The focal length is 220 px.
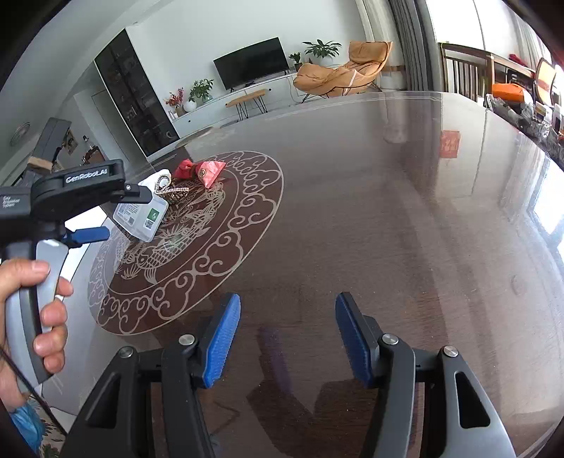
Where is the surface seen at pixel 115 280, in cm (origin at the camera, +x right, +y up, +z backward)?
(-23.2, -5.2, -22.6)

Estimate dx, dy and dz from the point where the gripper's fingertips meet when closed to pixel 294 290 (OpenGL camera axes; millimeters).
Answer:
(5, 3, -19)

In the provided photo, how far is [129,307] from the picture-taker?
186 millimetres

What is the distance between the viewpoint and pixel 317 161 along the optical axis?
25.1 centimetres

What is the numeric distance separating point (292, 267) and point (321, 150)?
18.1cm

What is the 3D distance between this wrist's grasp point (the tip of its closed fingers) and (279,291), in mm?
23

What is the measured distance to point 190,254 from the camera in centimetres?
20.8

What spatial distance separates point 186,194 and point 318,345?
0.914 ft

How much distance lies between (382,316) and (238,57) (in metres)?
3.16

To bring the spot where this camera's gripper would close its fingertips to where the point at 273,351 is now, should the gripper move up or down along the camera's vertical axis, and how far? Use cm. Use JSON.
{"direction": "down", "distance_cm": 3.1}

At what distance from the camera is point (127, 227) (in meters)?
0.23

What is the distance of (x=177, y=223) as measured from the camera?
25.7 cm

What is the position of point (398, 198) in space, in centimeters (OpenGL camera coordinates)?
(10.1, 3.9, -17.4)

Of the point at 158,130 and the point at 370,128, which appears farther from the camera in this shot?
the point at 158,130

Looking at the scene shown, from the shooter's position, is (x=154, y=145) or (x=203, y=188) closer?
(x=203, y=188)

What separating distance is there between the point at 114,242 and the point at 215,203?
0.23m

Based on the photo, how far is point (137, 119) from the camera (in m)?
2.50

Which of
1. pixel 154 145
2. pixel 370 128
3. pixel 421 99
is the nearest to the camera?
pixel 370 128

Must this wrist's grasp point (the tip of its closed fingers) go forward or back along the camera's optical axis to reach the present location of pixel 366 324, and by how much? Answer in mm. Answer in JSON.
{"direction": "back", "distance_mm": 44}

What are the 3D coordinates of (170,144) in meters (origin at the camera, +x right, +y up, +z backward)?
(-1.838, 1.569, -2.874)

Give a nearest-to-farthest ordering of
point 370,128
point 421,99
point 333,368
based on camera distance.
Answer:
1. point 333,368
2. point 370,128
3. point 421,99

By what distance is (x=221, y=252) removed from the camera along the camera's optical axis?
195mm

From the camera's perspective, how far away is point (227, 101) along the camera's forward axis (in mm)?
2367

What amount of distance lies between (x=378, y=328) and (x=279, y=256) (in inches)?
4.06

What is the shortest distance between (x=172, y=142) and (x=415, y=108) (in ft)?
11.57

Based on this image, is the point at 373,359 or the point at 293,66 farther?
the point at 293,66

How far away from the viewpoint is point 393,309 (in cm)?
11.7
